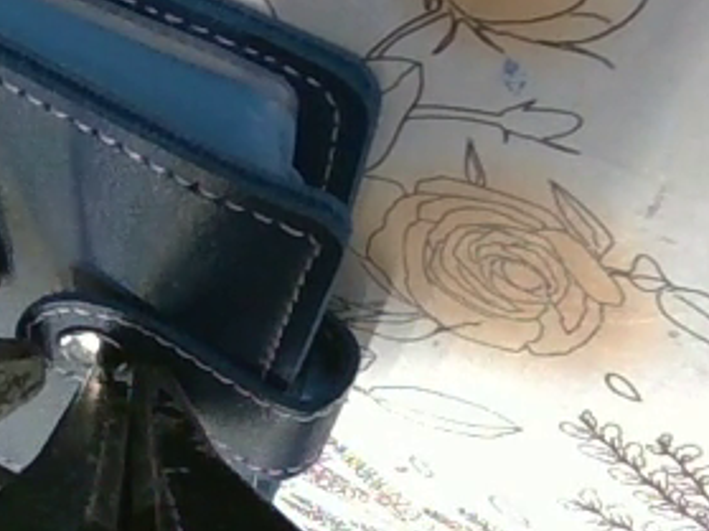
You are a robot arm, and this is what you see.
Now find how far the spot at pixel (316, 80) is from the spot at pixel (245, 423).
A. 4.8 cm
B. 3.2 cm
A
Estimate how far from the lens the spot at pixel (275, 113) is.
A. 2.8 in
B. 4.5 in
B
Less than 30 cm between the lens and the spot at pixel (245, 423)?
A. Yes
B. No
A
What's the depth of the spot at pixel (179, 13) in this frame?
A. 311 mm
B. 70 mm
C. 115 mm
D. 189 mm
C
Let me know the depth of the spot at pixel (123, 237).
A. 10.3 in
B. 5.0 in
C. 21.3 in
B
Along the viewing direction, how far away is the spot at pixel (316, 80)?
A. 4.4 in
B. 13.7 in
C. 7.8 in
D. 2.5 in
A
